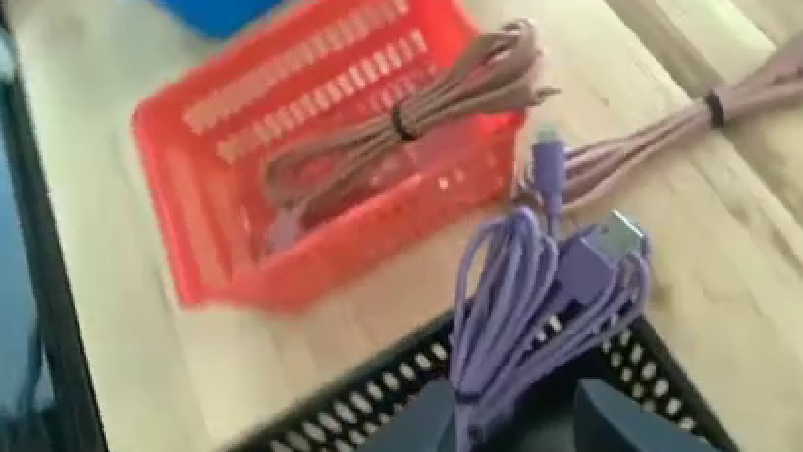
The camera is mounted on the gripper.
Operator: Give the two-axis move, ignoring depth, that centers the gripper on the black basket seen at x=338, y=431.
Robot: left 5.8 cm, down 7.5 cm
Operator: how much to nudge the hand left or right for the red basket seen at x=258, y=197
Robot: left 11.6 cm
Operator: Along the approach axis, how far is the red basket seen at x=258, y=197 ahead of the jaws?
Robot: 22.5 cm
